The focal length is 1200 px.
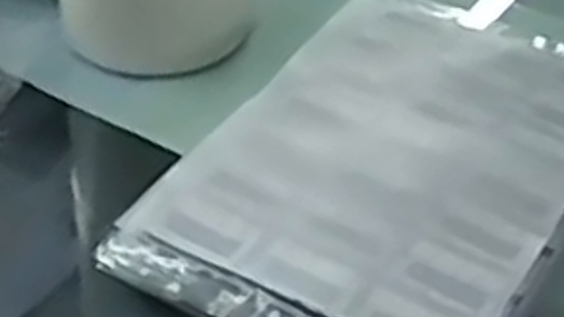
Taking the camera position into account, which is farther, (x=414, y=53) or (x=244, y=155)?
(x=414, y=53)

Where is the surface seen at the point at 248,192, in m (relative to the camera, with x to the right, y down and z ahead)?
(-0.019, 0.019, 0.673)

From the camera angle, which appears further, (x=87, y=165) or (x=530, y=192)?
(x=87, y=165)

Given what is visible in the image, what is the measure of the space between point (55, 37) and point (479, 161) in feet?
0.983

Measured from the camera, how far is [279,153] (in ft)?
2.301

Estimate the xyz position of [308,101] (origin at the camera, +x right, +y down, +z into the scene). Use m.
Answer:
(0.016, -0.035, 0.741)

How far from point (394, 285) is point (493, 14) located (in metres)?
0.355

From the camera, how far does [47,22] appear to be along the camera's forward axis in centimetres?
81.6

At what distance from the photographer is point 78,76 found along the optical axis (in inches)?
31.49

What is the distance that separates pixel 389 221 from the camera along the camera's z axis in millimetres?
658

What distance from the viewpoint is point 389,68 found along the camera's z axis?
0.781 meters

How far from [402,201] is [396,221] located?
1.6 cm

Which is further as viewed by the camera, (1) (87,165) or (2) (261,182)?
(1) (87,165)

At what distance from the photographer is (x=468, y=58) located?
2.631ft

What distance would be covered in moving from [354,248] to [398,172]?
0.068 m

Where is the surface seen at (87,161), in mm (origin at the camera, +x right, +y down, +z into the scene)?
(-144, 2, 885)

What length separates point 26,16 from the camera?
81.2 centimetres

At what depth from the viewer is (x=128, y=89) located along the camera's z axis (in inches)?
31.81

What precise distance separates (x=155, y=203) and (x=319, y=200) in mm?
92

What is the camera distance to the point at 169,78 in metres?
0.832

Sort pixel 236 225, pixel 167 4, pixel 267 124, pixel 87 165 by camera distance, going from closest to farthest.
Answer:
pixel 236 225 → pixel 267 124 → pixel 167 4 → pixel 87 165

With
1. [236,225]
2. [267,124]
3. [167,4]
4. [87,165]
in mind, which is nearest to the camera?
[236,225]
